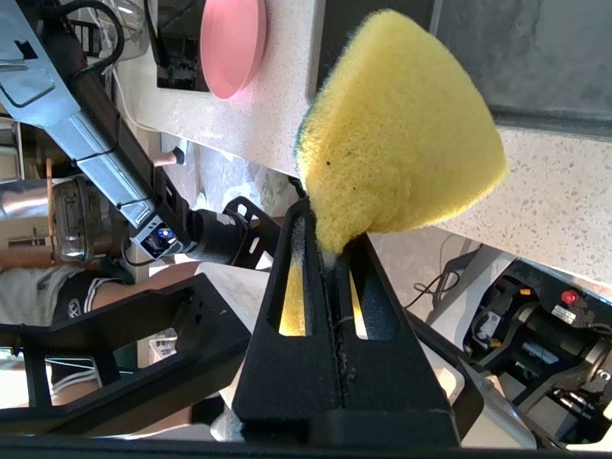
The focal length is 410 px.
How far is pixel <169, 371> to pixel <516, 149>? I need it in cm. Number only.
31.2
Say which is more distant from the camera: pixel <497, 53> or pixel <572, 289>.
pixel <572, 289>
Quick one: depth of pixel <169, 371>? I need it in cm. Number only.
26.4
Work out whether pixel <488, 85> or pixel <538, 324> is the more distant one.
pixel <538, 324>
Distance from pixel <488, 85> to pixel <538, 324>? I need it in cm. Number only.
66.9
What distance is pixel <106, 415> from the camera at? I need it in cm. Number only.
24.2
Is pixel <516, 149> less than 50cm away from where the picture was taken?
Yes.
